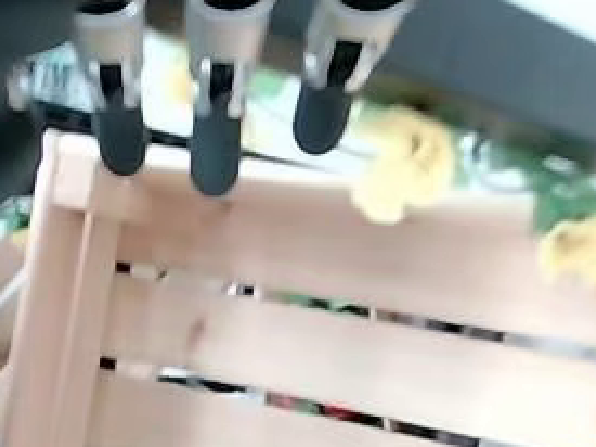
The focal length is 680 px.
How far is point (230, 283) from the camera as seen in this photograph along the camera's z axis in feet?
1.440

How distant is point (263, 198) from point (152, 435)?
0.166 meters

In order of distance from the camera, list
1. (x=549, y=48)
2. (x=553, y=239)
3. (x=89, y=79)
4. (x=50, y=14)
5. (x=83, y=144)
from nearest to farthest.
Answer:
1. (x=50, y=14)
2. (x=89, y=79)
3. (x=549, y=48)
4. (x=553, y=239)
5. (x=83, y=144)

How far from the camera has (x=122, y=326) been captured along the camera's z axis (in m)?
0.433

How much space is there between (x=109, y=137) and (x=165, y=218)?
10.65 inches

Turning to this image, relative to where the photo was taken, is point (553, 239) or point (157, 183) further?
point (157, 183)

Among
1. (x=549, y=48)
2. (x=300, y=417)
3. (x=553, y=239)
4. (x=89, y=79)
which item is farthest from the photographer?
(x=300, y=417)

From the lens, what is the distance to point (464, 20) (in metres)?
0.186

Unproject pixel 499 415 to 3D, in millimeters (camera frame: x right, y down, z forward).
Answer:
(114, 113, 432)

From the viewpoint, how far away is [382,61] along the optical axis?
0.569ft

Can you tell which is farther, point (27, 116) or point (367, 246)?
point (367, 246)

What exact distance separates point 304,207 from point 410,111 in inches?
9.70

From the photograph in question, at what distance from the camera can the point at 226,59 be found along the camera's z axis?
158mm

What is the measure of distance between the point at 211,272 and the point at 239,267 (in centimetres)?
1.8

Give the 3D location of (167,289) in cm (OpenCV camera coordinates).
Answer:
(-8.1, 4.1, 43.7)

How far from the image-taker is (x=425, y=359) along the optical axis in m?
0.435

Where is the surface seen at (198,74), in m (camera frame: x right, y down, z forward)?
(-0.023, -0.034, 0.166)

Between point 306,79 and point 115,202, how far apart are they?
0.235 m

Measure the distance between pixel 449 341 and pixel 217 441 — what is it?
150 millimetres

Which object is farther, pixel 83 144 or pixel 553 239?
pixel 83 144

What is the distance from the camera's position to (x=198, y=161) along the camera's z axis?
0.613 feet

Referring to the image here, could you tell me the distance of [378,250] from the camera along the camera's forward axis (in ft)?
1.449

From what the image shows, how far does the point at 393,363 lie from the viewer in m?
0.435
